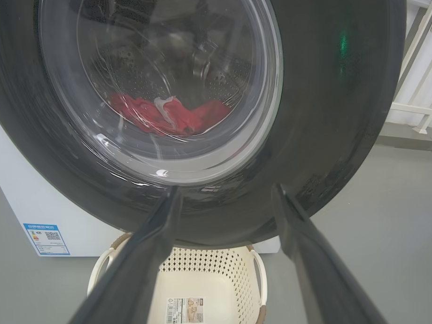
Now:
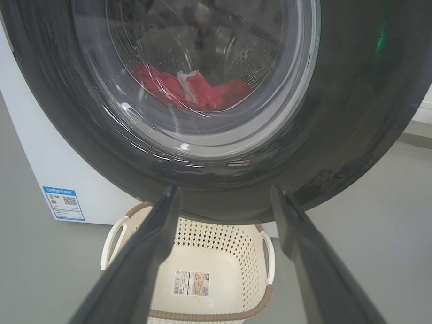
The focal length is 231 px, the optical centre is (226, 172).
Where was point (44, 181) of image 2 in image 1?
[24, 218]
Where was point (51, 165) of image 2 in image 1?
[30, 202]
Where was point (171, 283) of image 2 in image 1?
[164, 312]
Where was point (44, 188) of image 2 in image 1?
[24, 225]
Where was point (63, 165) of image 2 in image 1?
[42, 200]
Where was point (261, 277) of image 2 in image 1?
[255, 298]
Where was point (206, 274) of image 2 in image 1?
[200, 299]
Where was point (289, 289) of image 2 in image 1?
[285, 306]
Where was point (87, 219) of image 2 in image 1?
[72, 253]
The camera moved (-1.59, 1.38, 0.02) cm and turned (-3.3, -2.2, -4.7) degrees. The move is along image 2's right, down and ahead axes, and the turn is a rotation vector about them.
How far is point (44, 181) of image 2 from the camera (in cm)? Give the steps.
In image 1: (24, 218)
Lens distortion: too large to triangulate
Estimated depth ≈ 47.4 cm
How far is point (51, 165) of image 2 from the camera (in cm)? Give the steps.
In image 1: (30, 202)
Lens distortion: too large to triangulate
Estimated depth ≈ 44.5 cm
